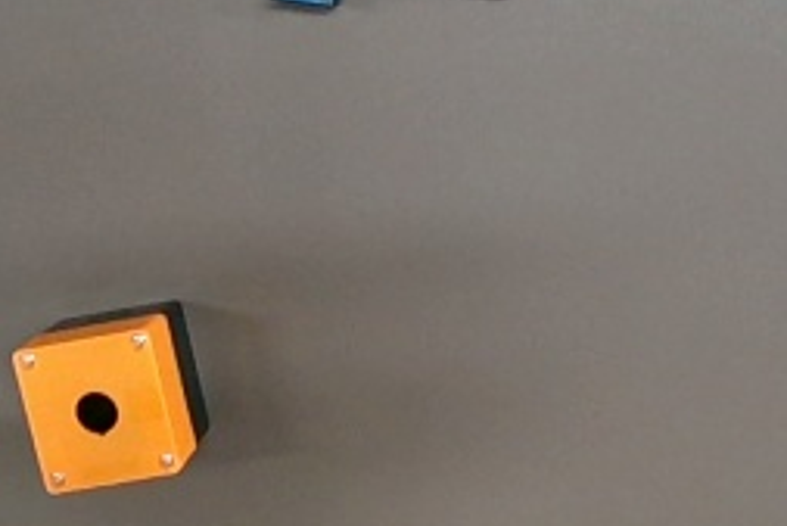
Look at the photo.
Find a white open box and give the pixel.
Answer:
Can't see any white open box.
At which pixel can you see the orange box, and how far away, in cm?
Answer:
x=113, y=396, 60.6 centimeters
